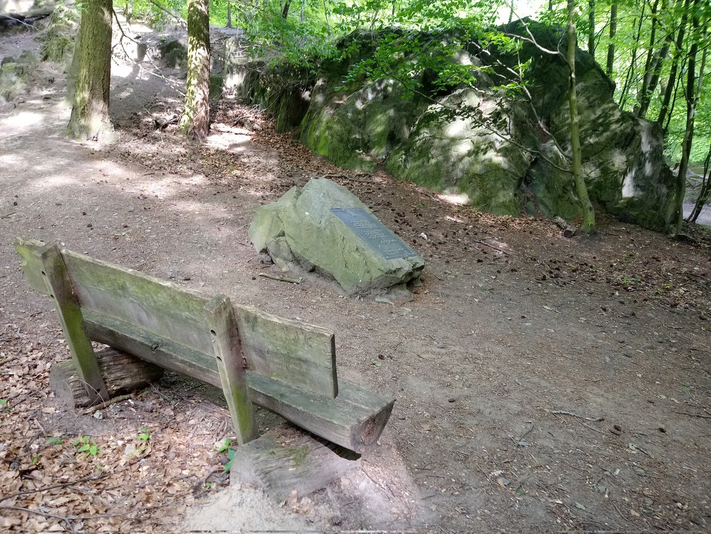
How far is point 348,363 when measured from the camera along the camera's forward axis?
4688mm

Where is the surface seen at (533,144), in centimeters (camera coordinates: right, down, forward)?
(450, -311, 1159)

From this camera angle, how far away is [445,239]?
342 inches

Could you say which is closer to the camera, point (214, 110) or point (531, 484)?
point (531, 484)

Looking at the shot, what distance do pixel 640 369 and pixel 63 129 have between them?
39.9ft

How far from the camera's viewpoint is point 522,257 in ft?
27.3

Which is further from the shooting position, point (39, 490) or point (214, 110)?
point (214, 110)

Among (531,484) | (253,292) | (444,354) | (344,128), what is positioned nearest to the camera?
(531,484)

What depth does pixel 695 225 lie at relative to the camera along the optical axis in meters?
13.4

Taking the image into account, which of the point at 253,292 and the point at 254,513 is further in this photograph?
the point at 253,292

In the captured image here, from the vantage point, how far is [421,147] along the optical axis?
1158cm

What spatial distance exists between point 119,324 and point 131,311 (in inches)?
22.5

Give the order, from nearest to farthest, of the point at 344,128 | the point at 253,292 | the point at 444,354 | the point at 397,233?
the point at 444,354 → the point at 253,292 → the point at 397,233 → the point at 344,128

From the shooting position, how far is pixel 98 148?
1003cm

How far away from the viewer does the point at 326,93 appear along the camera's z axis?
13.4 meters

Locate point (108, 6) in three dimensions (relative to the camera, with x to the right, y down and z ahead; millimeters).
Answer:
(-5156, -5440, 9562)

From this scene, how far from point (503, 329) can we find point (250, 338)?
13.4 ft

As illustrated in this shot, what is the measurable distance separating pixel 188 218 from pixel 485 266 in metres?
5.14

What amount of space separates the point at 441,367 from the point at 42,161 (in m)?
8.93

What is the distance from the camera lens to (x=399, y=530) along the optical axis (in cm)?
266

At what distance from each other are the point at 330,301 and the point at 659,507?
12.9 ft

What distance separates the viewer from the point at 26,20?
16422 millimetres

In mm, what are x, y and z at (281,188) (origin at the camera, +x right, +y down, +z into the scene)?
(-1598, -1701, 9938)
